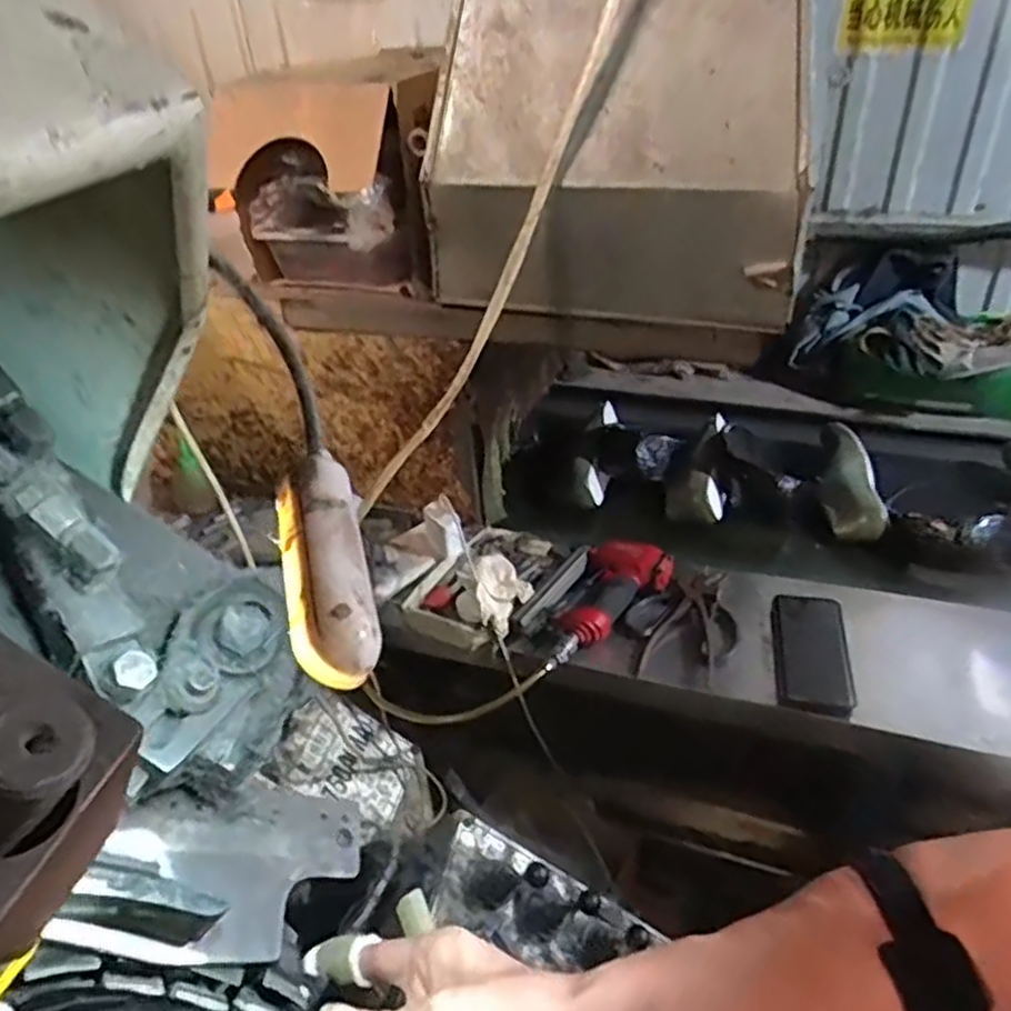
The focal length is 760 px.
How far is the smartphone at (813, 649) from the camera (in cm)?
94.5
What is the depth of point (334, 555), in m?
0.217
